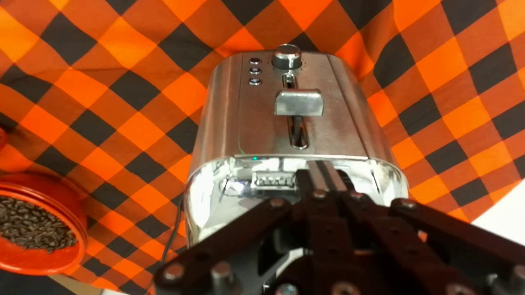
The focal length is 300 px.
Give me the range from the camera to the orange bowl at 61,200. 38 cm
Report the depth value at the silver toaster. 21 cm
